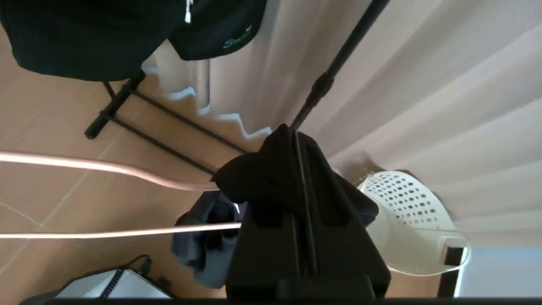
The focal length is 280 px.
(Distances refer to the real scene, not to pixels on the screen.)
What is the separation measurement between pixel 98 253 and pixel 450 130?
1238 mm

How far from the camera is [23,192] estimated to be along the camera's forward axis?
3.302 feet

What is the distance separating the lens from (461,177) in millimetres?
862

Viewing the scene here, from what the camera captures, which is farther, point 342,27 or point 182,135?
point 182,135

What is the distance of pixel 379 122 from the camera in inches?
34.61

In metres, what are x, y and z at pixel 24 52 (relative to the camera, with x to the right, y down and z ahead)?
(-0.461, -0.187, 0.501)

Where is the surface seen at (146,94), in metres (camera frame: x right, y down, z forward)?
(-0.564, -0.267, 1.233)

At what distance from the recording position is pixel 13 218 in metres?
0.973

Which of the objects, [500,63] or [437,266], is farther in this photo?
[437,266]

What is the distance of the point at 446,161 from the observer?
0.847 meters

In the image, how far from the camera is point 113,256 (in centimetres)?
101.4

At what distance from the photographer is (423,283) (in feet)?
3.863

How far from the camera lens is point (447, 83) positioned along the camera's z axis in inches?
24.51

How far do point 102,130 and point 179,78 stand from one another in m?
0.399

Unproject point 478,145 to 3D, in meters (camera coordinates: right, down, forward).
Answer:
(0.548, -0.021, 0.719)

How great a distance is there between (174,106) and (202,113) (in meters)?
0.133

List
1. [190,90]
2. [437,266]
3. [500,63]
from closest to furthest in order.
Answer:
[500,63], [437,266], [190,90]

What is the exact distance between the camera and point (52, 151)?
1.078 metres

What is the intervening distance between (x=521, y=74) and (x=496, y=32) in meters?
0.104

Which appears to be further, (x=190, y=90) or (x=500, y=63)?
(x=190, y=90)

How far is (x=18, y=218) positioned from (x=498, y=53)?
149.3cm

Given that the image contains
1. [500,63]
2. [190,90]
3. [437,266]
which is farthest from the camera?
[190,90]

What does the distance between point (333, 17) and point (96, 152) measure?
1.040 metres
